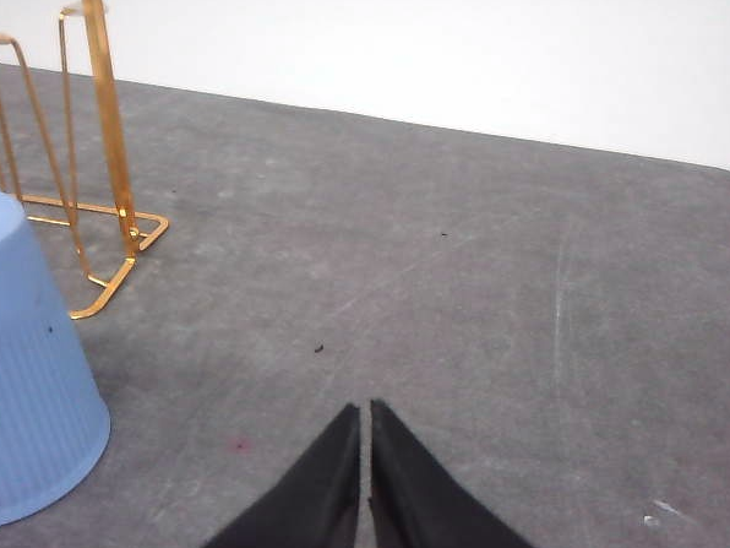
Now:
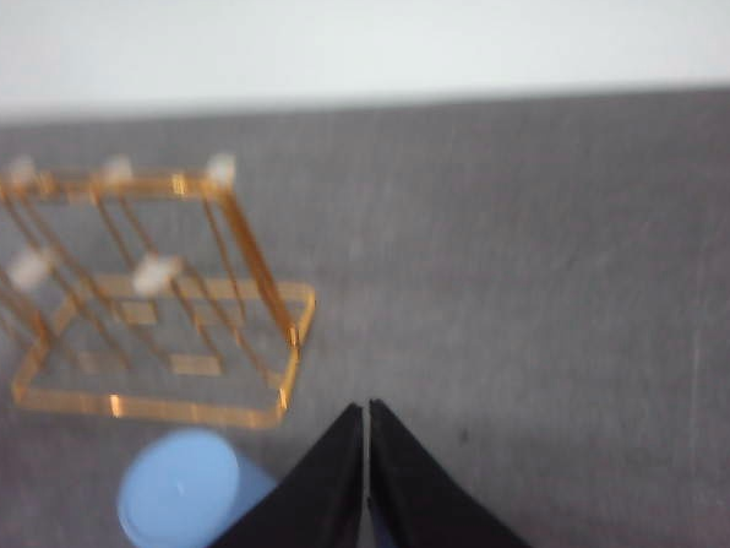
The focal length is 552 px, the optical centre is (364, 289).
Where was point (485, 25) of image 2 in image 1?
[382, 53]
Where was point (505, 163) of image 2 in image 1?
[388, 162]
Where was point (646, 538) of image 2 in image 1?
[510, 447]
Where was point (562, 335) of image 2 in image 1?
[432, 281]
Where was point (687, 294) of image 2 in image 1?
[550, 267]
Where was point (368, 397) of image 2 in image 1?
[212, 307]
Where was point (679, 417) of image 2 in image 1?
[543, 351]
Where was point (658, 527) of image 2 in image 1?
[523, 438]
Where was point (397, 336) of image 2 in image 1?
[257, 263]
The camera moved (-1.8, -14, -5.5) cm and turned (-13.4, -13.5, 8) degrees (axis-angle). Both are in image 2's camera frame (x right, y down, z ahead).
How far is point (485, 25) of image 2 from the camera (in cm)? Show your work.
In image 1: (382, 53)
Lens distortion: small
Without the rotation = (382, 53) rotated by (13.4, 13.5, -8) degrees = (479, -142)
Shift in y = -142 - 25 = -167 px
Pixels from centre = -142 - 289 = -431 px
Depth = (focal length · move down - pixels from centre · move ahead) / shift = (552 · (-14) - (-431) · (-5.5)) / (-167) = (-7728 - 2370.5) / (-167) = -10098.5 / (-167) = 60.5 cm
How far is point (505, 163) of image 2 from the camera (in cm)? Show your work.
In image 1: (388, 162)
Lens distortion: small
Without the rotation = (388, 162) rotated by (13.4, 13.5, -8) degrees = (500, -5)
Shift in y = -5 - 163 = -168 px
Pixels from centre = -5 - 289 = -294 px
Depth = (focal length · move down - pixels from centre · move ahead) / shift = (552 · (-14) - (-294) · (-5.5)) / (-168) = (-7728 - 1617) / (-168) = -9345 / (-168) = 55.6 cm
